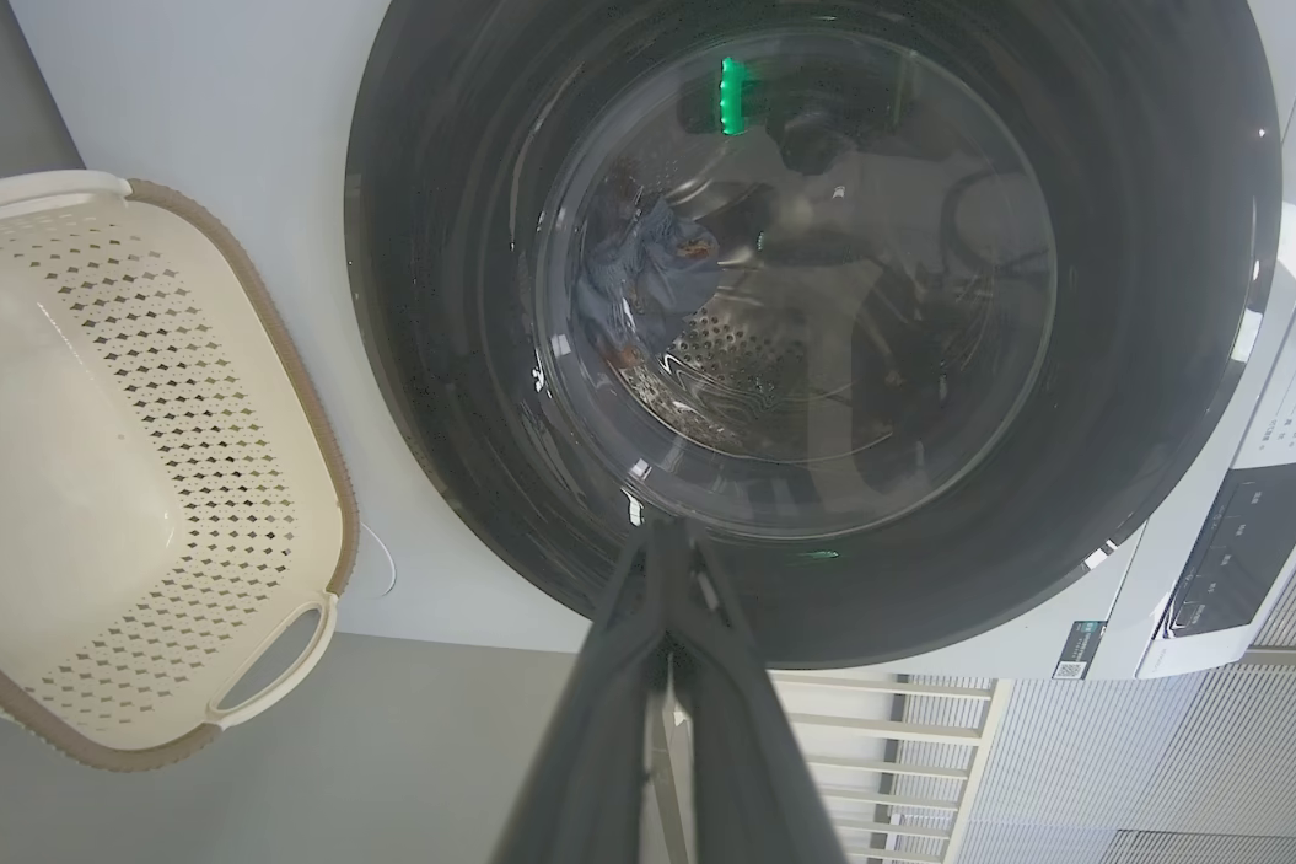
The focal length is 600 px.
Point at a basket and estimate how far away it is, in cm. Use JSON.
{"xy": [130, 513], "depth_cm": 41.0}
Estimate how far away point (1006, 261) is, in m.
0.31
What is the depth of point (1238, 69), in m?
0.22
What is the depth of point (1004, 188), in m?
0.30
